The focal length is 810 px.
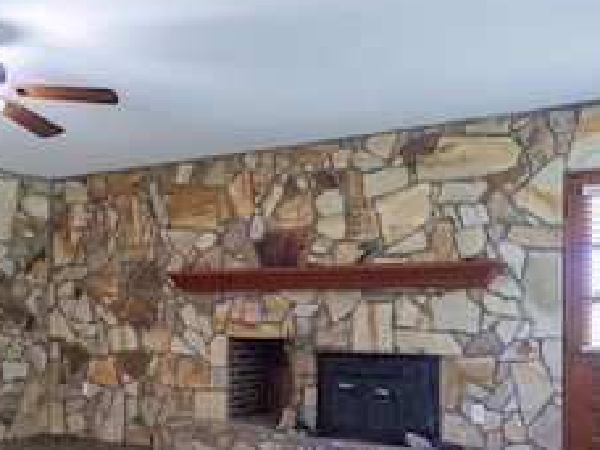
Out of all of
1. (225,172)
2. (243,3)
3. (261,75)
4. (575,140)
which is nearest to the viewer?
(243,3)

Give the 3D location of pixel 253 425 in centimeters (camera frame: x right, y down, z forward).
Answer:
(-37, 156, 623)

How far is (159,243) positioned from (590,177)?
3304mm

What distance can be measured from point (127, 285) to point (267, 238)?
145cm

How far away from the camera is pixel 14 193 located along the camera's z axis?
23.2 feet

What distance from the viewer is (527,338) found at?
5.44 metres

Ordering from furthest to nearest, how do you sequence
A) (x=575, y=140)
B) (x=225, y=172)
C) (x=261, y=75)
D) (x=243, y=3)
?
(x=225, y=172)
(x=575, y=140)
(x=261, y=75)
(x=243, y=3)

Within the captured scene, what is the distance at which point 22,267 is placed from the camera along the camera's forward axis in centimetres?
710

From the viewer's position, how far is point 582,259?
5.36 metres

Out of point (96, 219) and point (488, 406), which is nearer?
point (488, 406)

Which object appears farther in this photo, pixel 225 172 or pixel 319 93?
pixel 225 172

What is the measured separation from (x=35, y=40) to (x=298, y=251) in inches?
117

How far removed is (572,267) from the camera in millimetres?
5375

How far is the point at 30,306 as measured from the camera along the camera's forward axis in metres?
7.15

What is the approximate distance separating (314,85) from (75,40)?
58.4 inches

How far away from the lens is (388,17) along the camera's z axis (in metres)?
3.79

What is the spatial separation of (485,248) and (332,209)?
3.75 ft

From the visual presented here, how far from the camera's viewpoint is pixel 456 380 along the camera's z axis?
561 cm

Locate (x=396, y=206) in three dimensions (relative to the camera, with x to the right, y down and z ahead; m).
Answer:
(0.62, -0.11, 5.95)

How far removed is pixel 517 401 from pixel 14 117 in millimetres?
3569

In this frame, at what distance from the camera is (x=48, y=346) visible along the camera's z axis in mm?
7279

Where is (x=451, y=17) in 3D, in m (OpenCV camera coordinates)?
(0.61, -0.88, 3.83)

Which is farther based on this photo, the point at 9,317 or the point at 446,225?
the point at 9,317
